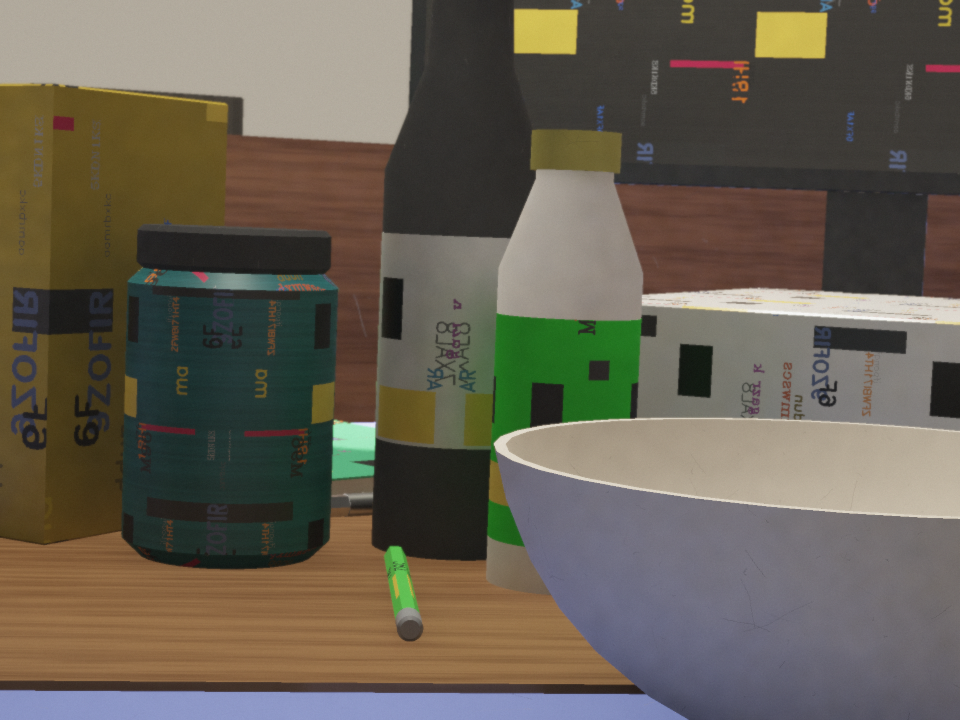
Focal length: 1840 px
The scene depth at the bottle at 562,317 is 0.593 m.
Taking depth into account, the pencil at 403,595 and the jar at 229,396 are 0.100 m apart.
Of the pair the box at 76,283 and the pencil at 403,595, the one farther out is the box.
Seen from the camera, of the spot at 74,463 and the spot at 613,548 the further one is the spot at 74,463.
As the crow flies, the box at 76,283 to the spot at 613,548 is 0.312 m.
Checking the spot at 538,444 against the jar at 229,396, the farther from the camera turns out to be the jar at 229,396.
Between the spot at 537,287 and the spot at 484,665, the one that lies farther from the camera is the spot at 537,287.
Measured from the camera, the spot at 242,337 is 0.610 m away.
